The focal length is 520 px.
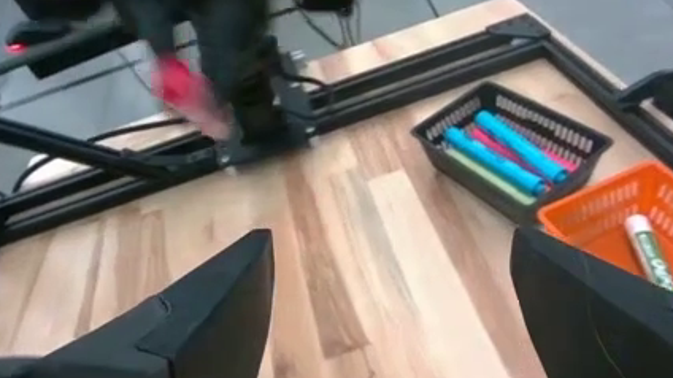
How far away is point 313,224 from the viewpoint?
538mm

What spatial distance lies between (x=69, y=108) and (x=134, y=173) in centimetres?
235.7

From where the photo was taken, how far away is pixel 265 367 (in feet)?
1.45

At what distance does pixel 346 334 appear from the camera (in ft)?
1.45

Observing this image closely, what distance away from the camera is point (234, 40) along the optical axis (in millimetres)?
260

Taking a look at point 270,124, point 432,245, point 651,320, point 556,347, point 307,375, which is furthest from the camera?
point 270,124

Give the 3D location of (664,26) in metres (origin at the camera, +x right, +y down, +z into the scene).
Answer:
(1.302, -0.646, 1.977)

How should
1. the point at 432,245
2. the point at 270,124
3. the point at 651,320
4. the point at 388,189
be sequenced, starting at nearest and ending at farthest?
the point at 651,320 < the point at 432,245 < the point at 388,189 < the point at 270,124

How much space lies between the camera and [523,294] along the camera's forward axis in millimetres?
101

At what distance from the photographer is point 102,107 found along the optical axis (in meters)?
2.55

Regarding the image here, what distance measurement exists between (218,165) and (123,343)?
58.9cm

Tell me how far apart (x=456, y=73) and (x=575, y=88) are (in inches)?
5.46

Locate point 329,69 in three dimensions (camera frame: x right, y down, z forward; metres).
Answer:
(-0.010, -0.172, 0.729)

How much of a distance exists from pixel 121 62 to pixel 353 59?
2498mm

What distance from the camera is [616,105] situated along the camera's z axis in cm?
52.0

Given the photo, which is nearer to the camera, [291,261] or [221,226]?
[291,261]

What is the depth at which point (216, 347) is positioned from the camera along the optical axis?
7.4 cm

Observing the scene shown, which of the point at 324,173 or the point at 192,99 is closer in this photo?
the point at 192,99

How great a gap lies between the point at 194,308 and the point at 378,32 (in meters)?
2.52

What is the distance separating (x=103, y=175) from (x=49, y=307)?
17.7cm

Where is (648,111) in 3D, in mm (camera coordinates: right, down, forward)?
(316, -78, 511)

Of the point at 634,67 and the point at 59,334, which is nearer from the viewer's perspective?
the point at 59,334

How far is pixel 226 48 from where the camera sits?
255 mm
